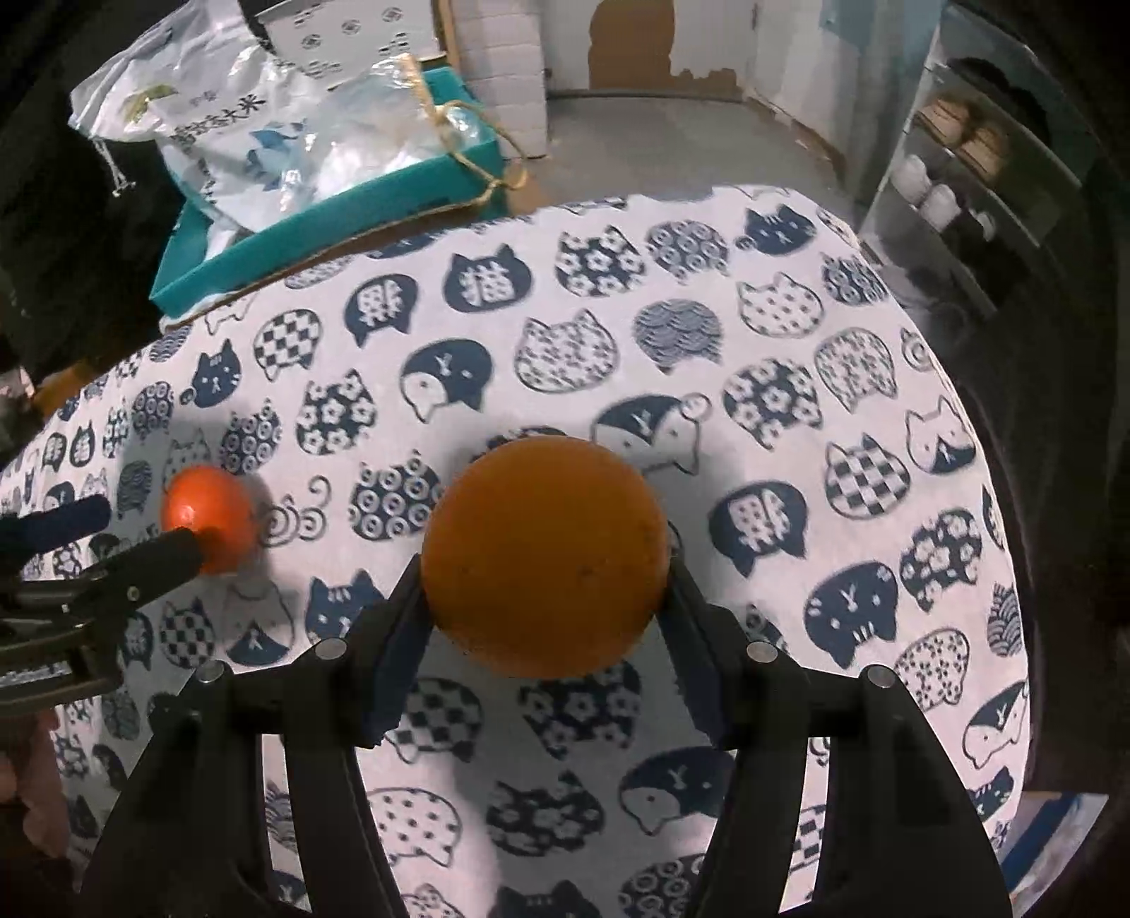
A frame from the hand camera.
### 0.077 m of clearance, enough for the tangerine at (547, 556)? (yes/no)
yes

### whats closer to the camera the teal crate or the tangerine at (547, 556)
Measured from the camera, the closer of the teal crate and the tangerine at (547, 556) is the tangerine.

